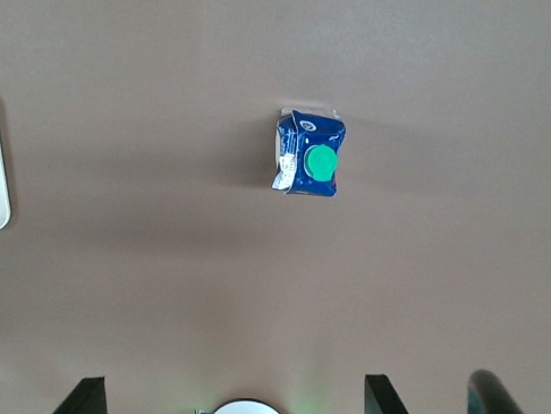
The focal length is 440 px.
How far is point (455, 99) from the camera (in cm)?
59.5
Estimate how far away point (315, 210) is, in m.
0.653
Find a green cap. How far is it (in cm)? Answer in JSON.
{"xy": [321, 158], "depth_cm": 42.5}
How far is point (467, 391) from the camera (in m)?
0.729
